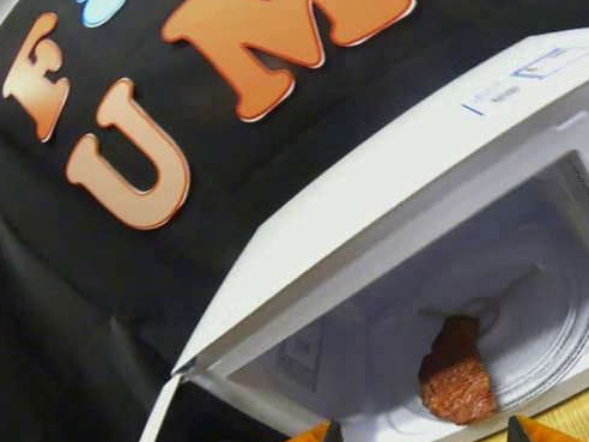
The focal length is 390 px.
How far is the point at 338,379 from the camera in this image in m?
0.38

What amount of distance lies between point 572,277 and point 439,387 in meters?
0.17

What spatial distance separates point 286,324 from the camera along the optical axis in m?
0.22

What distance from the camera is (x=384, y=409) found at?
13.24 inches

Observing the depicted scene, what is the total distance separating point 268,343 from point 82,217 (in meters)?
0.78

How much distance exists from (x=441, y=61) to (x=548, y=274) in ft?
1.36

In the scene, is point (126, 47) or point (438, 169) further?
point (126, 47)

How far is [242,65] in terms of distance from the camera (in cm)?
60.0

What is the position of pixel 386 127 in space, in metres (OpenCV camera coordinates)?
(0.125, -0.157, 0.545)

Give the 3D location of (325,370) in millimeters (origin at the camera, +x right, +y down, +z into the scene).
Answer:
(25, 175, 378)

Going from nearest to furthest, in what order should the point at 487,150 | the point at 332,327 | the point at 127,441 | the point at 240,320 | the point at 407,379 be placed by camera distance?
the point at 487,150
the point at 240,320
the point at 407,379
the point at 332,327
the point at 127,441

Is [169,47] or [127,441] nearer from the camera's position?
[169,47]

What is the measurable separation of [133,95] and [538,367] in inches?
30.30

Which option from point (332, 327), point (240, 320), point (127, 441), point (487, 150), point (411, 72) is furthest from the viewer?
point (127, 441)

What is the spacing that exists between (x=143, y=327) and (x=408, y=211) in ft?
3.13

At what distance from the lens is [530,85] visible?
0.19 meters

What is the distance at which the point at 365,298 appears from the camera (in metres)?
0.52

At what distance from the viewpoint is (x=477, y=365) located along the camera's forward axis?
0.792ft

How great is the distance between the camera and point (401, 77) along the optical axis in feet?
1.84

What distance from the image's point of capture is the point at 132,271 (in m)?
0.87

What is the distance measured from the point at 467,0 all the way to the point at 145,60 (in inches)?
21.57

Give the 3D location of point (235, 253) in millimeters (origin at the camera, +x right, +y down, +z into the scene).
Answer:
(-122, 71, 788)
